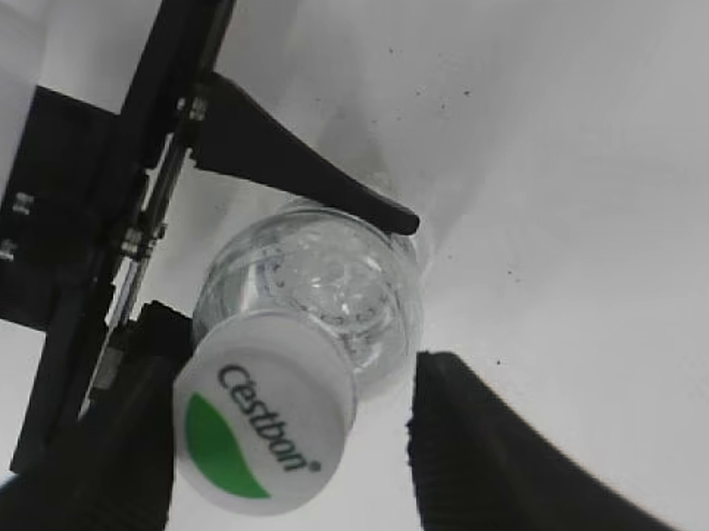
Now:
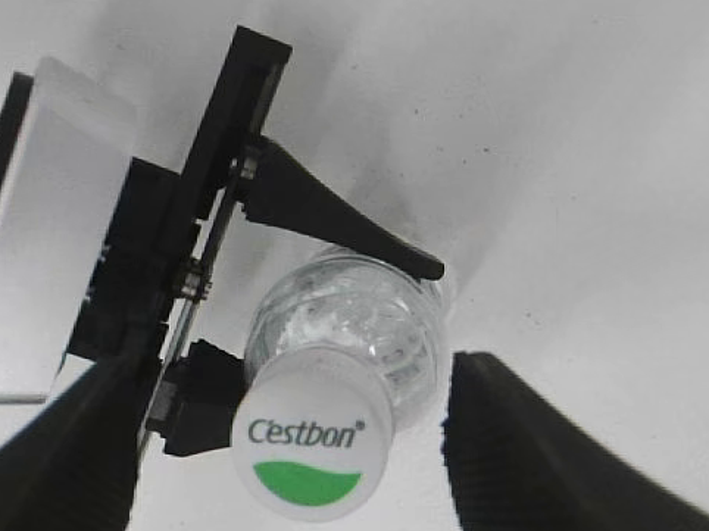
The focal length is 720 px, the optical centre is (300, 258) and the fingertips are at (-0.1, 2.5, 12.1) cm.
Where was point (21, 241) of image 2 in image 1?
out of view
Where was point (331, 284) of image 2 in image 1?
[295, 239]
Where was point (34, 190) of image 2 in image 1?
out of view
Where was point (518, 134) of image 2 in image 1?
[500, 76]
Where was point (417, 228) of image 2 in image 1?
[391, 179]
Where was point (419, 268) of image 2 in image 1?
[393, 222]
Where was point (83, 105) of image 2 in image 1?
out of view
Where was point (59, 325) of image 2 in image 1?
out of view
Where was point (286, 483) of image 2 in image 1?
[227, 472]
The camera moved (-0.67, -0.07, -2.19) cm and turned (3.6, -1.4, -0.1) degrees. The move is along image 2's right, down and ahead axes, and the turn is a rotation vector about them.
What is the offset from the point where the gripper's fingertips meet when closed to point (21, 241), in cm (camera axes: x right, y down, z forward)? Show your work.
Match in image 1: out of view, so can't triangulate
Depth by eye ≈ 13.9 cm
Right of the camera = (x - centre x) × depth / focal length = (21 - 300) × 13.9 / 720 = -5.4 cm
Down from the camera = (y - centre y) × depth / focal length = (241 - 258) × 13.9 / 720 = -0.3 cm
Offset = (right, down, depth) - fingertips = (-5.4, -0.3, 13.9) - (-0.1, 2.5, 12.1) = (-5.3, -2.8, 1.8) cm
Between the fingers? no
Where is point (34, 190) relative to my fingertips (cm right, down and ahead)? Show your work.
Match in image 1: out of view, so can't triangulate
Depth by eye ≈ 13.7 cm
Right of the camera = (x - centre x) × depth / focal length = (34 - 300) × 13.7 / 720 = -5.1 cm
Down from the camera = (y - centre y) × depth / focal length = (190 - 258) × 13.7 / 720 = -1.3 cm
Offset = (right, down, depth) - fingertips = (-5.1, -1.3, 13.7) - (-0.1, 2.5, 12.1) = (-5.0, -3.8, 1.6) cm
Between the fingers? no
